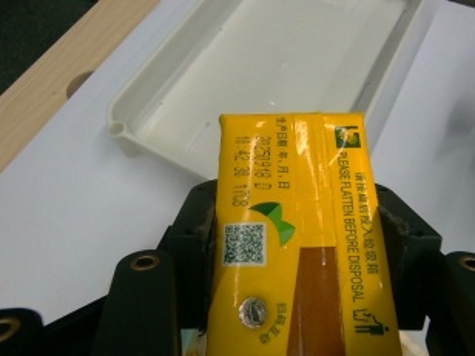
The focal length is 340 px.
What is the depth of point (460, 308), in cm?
6.2
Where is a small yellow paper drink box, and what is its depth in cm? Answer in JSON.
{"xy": [303, 312], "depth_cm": 7.6}
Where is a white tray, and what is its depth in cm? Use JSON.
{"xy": [258, 56], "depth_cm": 35.4}
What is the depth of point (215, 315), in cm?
7.6
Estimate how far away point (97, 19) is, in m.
0.425
